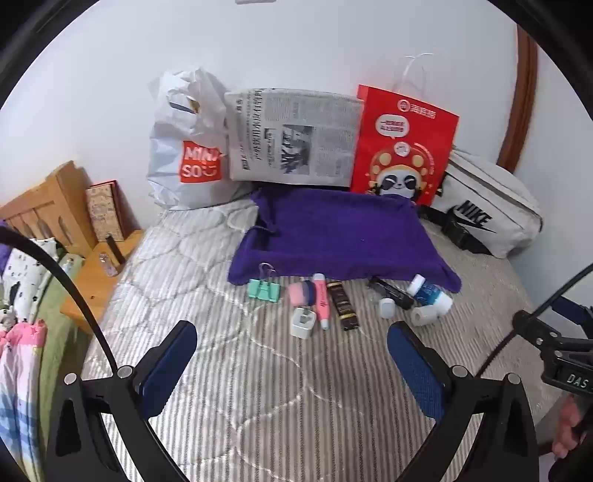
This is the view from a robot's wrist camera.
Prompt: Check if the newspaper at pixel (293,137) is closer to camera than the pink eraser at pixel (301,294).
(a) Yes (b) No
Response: (b)

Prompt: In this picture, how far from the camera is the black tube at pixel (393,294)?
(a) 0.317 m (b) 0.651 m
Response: (a)

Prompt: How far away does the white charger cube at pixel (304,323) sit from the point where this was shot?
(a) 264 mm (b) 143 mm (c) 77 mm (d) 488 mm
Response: (a)

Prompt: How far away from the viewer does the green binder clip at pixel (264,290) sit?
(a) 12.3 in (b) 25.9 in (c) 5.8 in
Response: (a)

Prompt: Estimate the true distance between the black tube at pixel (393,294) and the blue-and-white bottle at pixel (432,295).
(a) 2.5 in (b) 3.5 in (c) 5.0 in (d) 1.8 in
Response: (a)

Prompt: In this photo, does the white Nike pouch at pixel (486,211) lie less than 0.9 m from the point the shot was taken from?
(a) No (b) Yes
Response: (b)

